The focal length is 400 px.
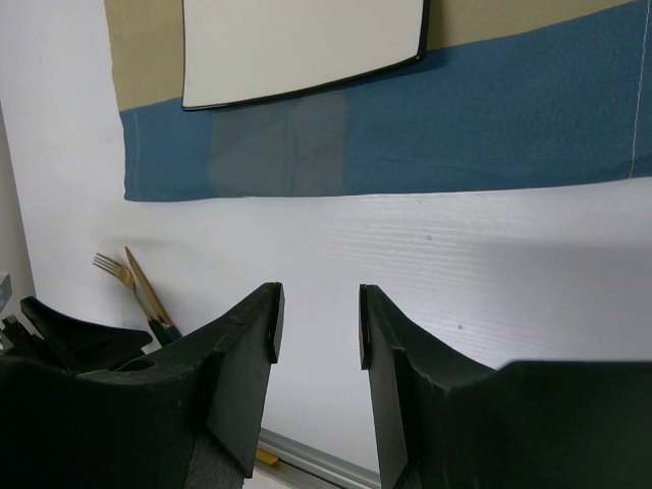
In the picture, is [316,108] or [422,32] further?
[316,108]

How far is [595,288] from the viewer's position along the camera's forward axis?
21.4 centimetres

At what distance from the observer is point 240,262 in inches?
14.39

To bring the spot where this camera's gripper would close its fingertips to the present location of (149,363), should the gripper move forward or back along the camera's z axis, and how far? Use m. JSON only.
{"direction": "back", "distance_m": 0.072}

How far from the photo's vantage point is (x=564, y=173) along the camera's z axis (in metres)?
0.205

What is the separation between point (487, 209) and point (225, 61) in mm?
228

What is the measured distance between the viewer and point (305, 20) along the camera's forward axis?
0.271 meters

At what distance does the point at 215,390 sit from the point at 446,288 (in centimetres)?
20.9

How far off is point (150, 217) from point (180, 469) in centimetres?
41.3

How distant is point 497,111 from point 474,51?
37mm

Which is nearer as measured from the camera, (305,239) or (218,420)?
(218,420)

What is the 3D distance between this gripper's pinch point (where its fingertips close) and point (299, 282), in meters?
0.184

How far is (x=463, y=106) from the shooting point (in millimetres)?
229

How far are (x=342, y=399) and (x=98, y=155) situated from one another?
39.9cm

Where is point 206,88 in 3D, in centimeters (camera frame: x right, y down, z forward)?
(-10.5, -12.5, 32.3)

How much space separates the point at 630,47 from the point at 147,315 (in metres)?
0.490

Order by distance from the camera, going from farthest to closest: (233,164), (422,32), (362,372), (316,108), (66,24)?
(66,24) > (233,164) > (362,372) > (316,108) > (422,32)

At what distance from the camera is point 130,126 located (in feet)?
1.366

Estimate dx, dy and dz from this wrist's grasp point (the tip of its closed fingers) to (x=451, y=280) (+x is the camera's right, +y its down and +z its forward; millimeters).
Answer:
(81, 6, 110)

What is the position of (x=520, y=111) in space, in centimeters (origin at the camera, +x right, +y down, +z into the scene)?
(9.9, -6.9, 21.2)

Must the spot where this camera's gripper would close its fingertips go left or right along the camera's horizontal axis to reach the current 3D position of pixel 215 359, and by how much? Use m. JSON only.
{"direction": "left", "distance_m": 0.018}

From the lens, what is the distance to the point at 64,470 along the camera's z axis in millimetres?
39

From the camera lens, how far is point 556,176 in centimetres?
20.8

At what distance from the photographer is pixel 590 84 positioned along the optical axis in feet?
0.630

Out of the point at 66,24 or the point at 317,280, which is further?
the point at 66,24

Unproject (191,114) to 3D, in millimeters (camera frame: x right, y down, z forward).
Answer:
(-130, -115, 360)

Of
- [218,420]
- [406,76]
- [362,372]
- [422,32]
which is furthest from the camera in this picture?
[362,372]
